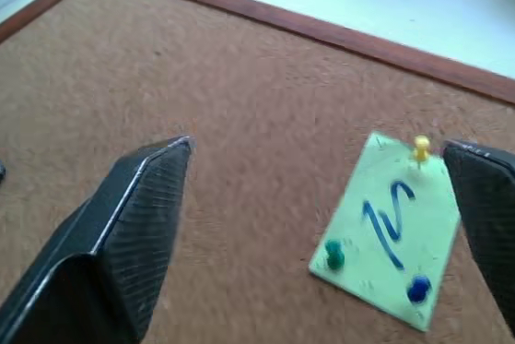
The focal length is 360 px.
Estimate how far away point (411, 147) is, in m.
0.183
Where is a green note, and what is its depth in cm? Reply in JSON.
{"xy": [392, 230], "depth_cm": 15.9}
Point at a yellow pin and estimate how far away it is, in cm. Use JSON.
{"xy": [420, 148], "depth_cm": 17.6}
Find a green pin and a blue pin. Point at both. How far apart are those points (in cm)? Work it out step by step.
Green pin: pixel (333, 257), depth: about 15.2 cm
Blue pin: pixel (418, 290), depth: about 14.1 cm
Offset across the image: about 3.3 cm
Depth offset = 15.2 - 14.1 = 1.1 cm
Distance = sqrt(offset across the image^2 + depth offset^2) = sqrt(3.3^2 + 1.1^2) = 3.5 cm
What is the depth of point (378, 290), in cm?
14.5
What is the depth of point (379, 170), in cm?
17.7
